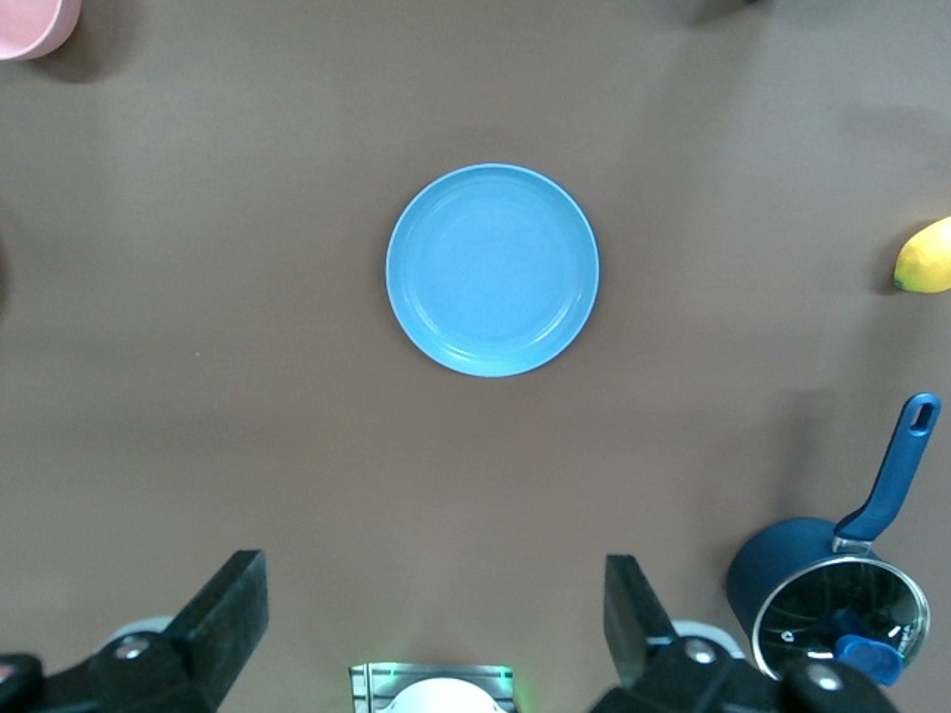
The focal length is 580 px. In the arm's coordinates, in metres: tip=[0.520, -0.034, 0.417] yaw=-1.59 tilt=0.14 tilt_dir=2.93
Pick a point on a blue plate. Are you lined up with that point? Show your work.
Blue plate: pixel (494, 251)
Spot straight below the gripper: (474, 315)
Gap right in the image ≈ 0.019 m
Gap up in the image ≈ 0.062 m
Image right, in the arm's axes = (cos(yaw), sin(yaw)) = (cos(-1.59), sin(-1.59)) = (-0.019, -1.000)
Image up, in the arm's axes = (-sin(yaw), cos(yaw)) = (1.000, -0.019)
Move = gap right · image right + gap up · image up = 0.019 · (-0.019, -1.000) + 0.062 · (1.000, -0.019) = (0.062, -0.020) m
Target = tip + move = (0.520, -0.034) + (0.062, -0.020) = (0.582, -0.054) m
Distance to move = √(0.062² + (-0.020)²) = 0.065 m
Lined up (within 0.02 m)? 0.065 ≥ 0.02, so no
